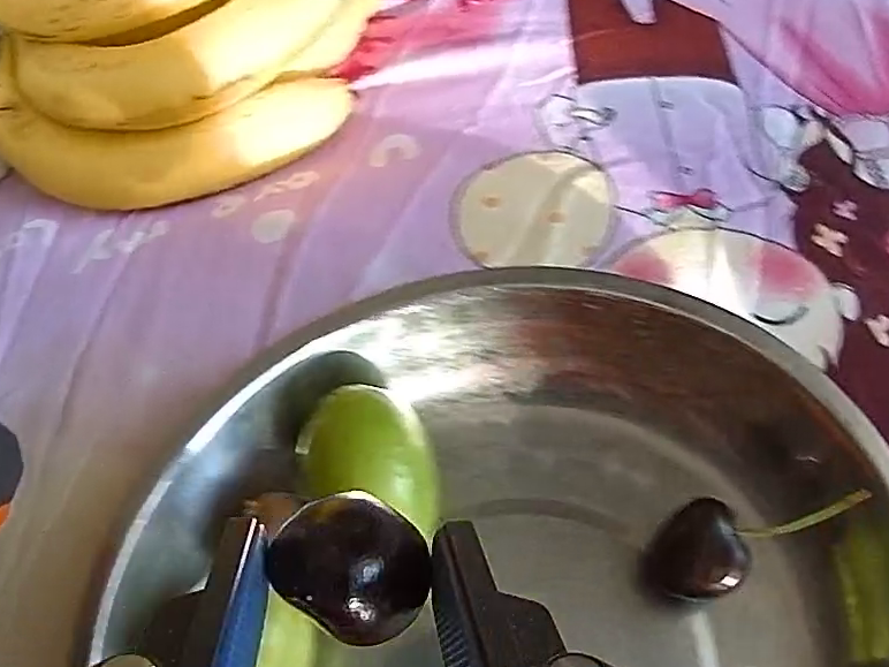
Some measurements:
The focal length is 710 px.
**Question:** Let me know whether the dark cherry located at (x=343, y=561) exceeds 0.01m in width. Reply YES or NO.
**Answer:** YES

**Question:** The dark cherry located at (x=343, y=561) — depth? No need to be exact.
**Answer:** 0.11m

